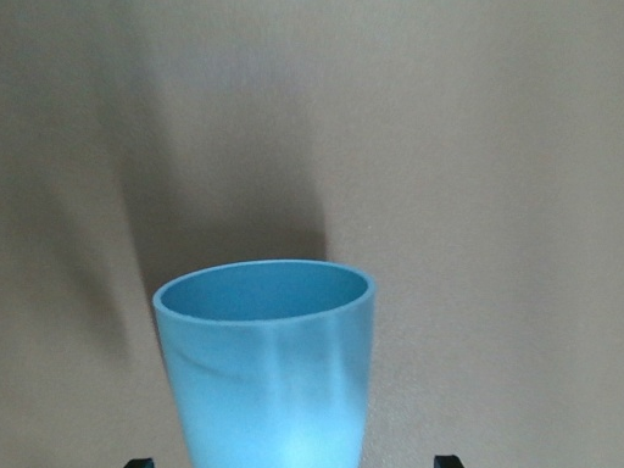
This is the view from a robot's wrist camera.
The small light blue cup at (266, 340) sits 5.5 cm from the gripper's fingertips.
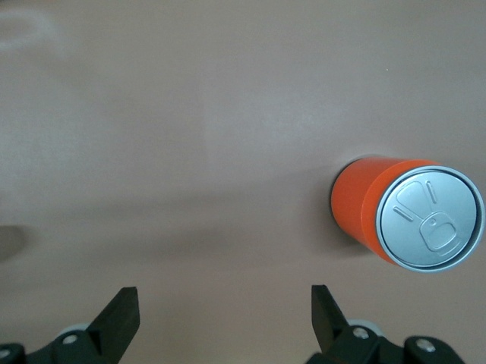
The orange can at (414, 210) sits 38.0 cm from the gripper's fingertips.
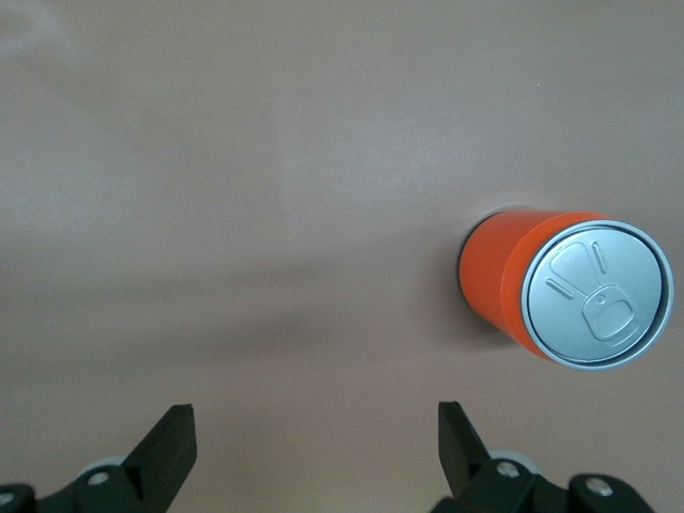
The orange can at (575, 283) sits 37.6 cm from the gripper's fingertips.
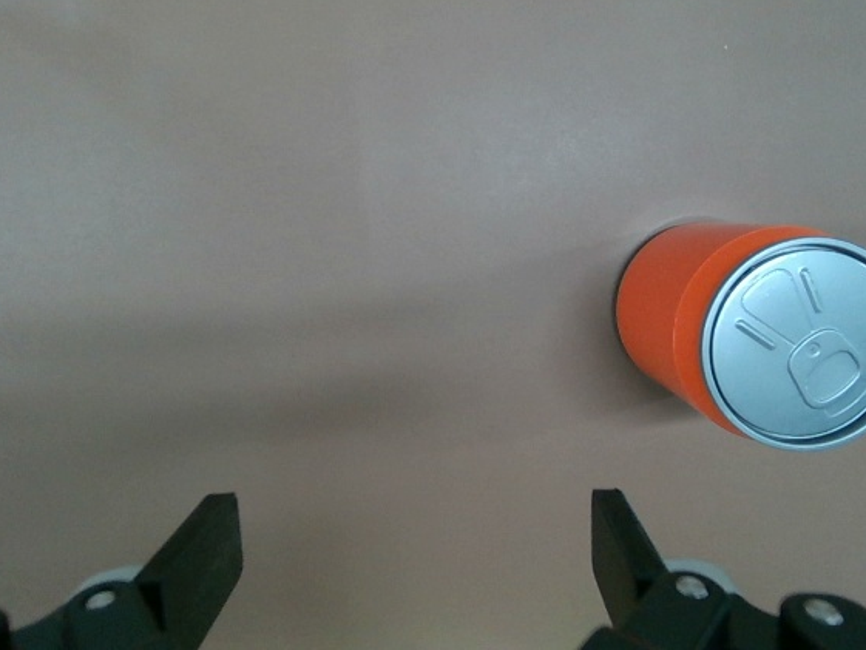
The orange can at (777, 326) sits 38.1 cm from the gripper's fingertips.
